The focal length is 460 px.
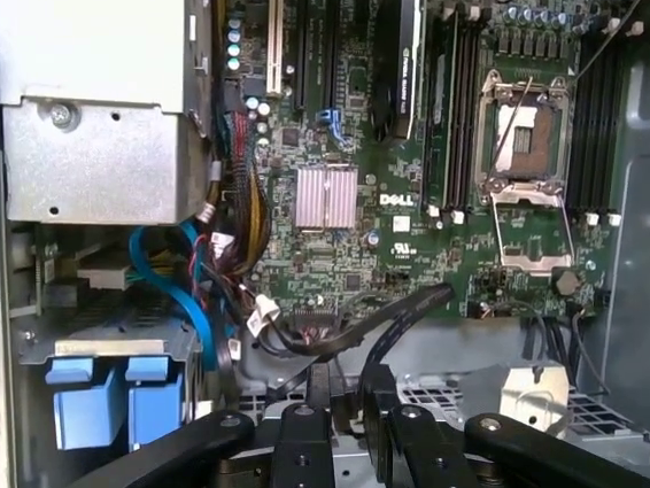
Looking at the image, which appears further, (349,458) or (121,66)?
(349,458)

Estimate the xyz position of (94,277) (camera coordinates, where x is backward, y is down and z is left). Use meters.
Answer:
(-0.230, 0.017, 0.119)

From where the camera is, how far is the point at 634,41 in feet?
1.164

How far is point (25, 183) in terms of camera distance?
6.49 inches

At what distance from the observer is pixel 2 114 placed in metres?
0.160

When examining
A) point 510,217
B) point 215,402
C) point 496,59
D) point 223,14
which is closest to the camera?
point 215,402

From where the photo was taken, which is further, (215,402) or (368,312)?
(368,312)

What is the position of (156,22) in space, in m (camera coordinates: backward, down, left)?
(-0.165, -0.082, 0.063)

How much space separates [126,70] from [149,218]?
0.183 ft

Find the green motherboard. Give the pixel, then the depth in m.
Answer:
(403, 232), 0.347 m

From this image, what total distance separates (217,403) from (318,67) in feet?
0.762

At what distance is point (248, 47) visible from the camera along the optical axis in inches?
11.99

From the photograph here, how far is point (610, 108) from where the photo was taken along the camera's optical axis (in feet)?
1.194

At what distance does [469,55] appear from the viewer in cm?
33.2

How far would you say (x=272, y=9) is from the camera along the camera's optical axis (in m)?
0.294

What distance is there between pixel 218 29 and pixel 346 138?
0.367 feet

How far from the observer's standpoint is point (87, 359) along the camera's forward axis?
18.7cm

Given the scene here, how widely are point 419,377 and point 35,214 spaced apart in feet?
1.015

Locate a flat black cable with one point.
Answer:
(403, 310)
